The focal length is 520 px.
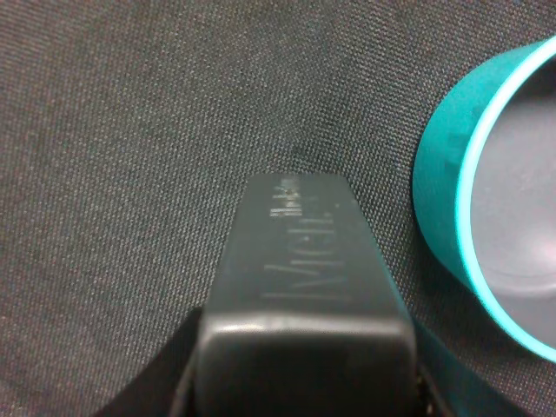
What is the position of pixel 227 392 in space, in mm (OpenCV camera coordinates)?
(-8, 28, 82)

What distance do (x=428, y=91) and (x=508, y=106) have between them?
3.1 centimetres

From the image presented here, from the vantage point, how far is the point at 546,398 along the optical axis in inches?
9.33

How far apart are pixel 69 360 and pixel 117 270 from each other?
4.5 centimetres

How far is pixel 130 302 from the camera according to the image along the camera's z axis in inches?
8.73

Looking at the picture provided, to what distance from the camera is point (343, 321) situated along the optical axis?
0.266 feet

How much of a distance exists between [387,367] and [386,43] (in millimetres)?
156

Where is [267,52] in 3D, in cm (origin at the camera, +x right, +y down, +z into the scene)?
(-0.4, -6.2, 20.5)

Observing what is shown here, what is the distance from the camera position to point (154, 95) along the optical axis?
20.6 cm

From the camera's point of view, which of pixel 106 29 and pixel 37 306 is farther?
pixel 37 306

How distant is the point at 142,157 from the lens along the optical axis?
21.1cm

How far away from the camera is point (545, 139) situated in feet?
0.70

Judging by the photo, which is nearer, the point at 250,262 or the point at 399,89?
the point at 250,262

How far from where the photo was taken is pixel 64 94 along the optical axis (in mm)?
205

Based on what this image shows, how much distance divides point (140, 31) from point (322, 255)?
139 millimetres

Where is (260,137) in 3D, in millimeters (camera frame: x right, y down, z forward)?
(-6, -30, 211)

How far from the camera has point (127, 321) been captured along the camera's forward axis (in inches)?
8.80

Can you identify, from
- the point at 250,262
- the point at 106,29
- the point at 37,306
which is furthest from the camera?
the point at 37,306

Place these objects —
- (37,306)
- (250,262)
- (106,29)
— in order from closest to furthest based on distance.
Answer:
(250,262)
(106,29)
(37,306)

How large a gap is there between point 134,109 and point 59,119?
0.096 ft

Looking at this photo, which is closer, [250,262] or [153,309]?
[250,262]

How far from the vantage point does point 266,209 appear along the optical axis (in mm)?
132

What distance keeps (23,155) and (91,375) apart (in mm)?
97
